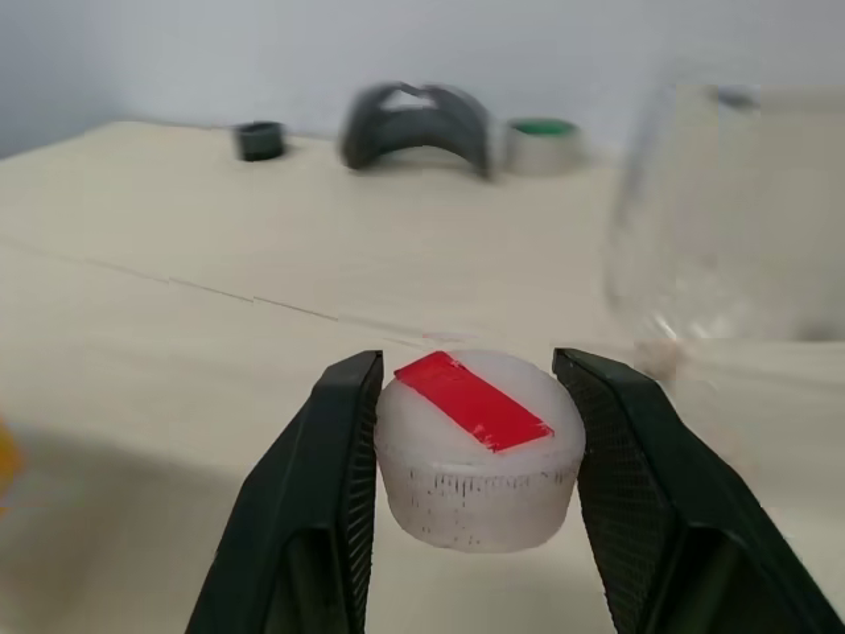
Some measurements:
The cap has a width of 31 mm.
